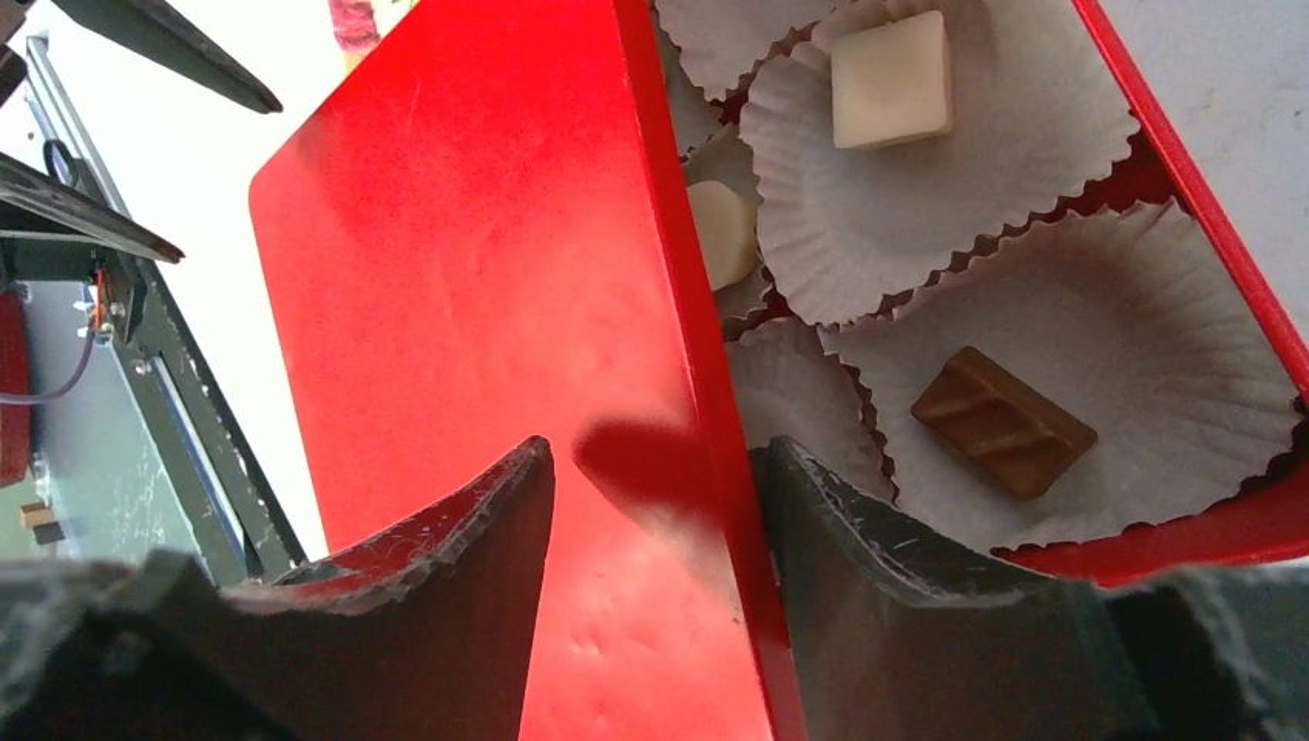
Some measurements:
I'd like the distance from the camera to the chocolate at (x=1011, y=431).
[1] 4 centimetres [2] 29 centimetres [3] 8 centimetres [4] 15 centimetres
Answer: 4
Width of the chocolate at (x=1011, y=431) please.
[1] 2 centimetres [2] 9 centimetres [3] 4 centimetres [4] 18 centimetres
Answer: 1
